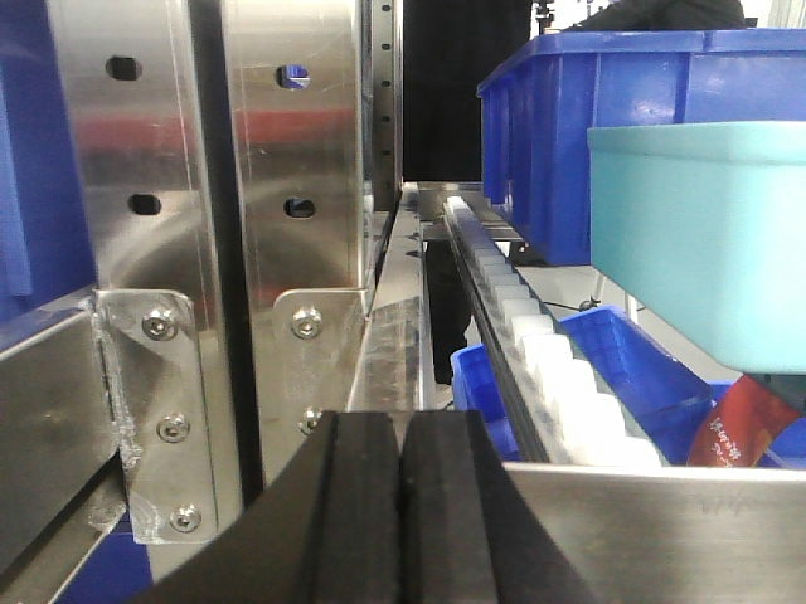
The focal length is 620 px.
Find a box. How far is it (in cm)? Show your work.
Pixel: (698, 223)
Edge pixels: (697, 125), (697, 345)
Size in pixels = 345 - 125 = 220 px
True size ≈ 10.1 cm
Distance = focal length × true size / size in pixels = 620 × 10.1 / 220 = 28.5 cm
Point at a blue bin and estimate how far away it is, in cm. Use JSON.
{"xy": [569, 82], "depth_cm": 45.4}
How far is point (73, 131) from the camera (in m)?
0.24
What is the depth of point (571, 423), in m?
0.25
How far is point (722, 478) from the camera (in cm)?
15.2
